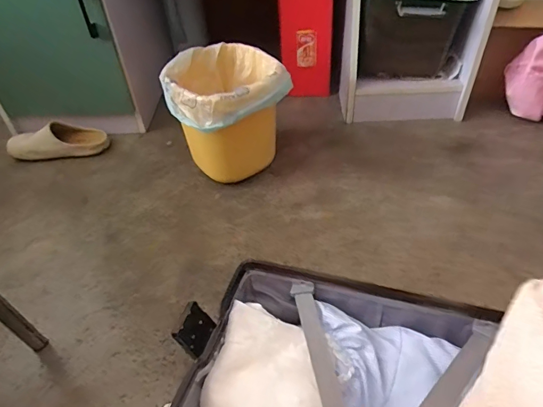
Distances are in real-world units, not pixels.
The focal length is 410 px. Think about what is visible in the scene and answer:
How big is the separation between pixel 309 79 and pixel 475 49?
1.329ft

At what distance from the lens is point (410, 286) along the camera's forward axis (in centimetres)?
71.3

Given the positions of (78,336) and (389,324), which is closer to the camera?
(389,324)

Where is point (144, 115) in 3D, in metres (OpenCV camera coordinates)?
(-0.380, -0.262, 1.228)

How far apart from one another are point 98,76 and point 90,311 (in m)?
1.121

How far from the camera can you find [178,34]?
4.083 ft

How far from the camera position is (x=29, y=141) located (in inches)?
38.17

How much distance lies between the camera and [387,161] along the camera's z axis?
917 mm

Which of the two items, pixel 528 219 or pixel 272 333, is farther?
pixel 528 219

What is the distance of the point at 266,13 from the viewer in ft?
3.938

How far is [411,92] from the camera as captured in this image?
3.323ft

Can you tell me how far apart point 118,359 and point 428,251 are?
21.53 inches

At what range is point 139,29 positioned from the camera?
3.576 feet

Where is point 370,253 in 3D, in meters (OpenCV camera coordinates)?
(0.181, 0.091, 0.748)

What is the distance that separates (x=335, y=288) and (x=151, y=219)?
17.39 inches

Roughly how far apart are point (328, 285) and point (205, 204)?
1.227ft

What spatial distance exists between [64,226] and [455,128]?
0.916 metres

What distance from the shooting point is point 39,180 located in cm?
97.5

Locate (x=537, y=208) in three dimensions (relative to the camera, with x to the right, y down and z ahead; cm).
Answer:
(50.1, 1.0, 77.4)

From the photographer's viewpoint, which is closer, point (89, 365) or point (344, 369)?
point (344, 369)

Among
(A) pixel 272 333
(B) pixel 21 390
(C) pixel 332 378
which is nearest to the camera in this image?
(C) pixel 332 378

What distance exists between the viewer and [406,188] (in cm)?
85.5

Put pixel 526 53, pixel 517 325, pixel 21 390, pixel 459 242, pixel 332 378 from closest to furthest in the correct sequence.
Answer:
1. pixel 517 325
2. pixel 332 378
3. pixel 21 390
4. pixel 459 242
5. pixel 526 53
